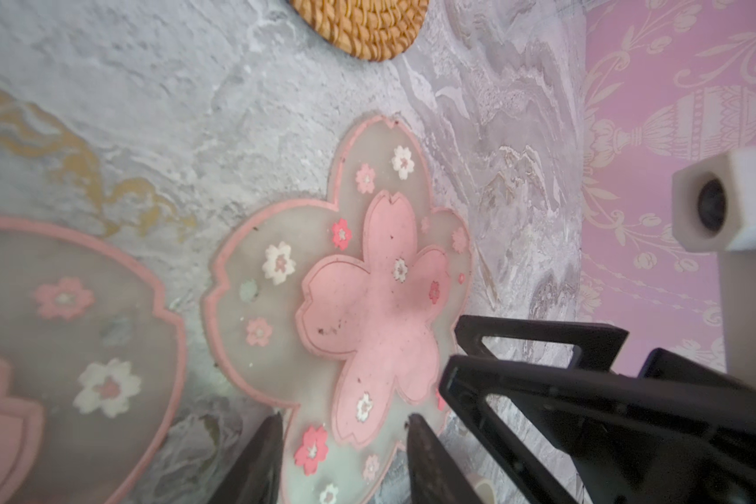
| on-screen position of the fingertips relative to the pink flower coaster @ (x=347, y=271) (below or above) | Below |
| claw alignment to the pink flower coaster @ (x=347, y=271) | Right 0.1 inches, up 1.3 inches |
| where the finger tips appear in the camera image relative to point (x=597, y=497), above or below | Above |
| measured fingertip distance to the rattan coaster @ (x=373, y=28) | 5.4 inches |
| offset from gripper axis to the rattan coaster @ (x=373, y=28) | Right 0.5 inches, up 4.4 inches |
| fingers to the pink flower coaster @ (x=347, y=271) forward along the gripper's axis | 1.6 inches |
